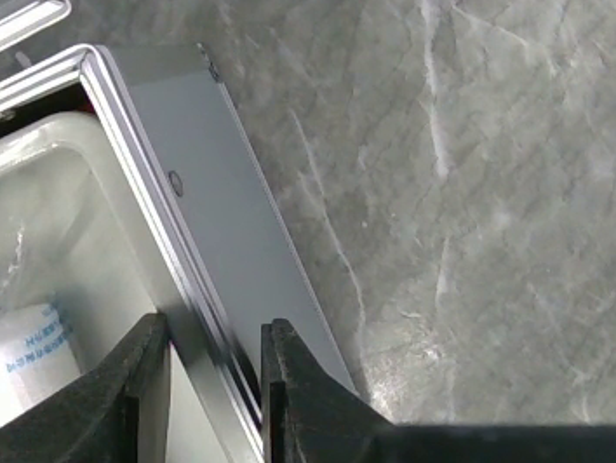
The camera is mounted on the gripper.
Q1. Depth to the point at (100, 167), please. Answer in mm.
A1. About 134 mm.

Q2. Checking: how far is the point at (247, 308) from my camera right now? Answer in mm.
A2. About 158 mm.

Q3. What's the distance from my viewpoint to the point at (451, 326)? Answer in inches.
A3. About 10.2 in.

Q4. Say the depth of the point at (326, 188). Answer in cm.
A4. About 24.9 cm.

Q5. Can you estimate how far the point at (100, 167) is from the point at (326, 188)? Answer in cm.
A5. About 12.5 cm.

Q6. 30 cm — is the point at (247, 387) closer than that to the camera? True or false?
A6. True.

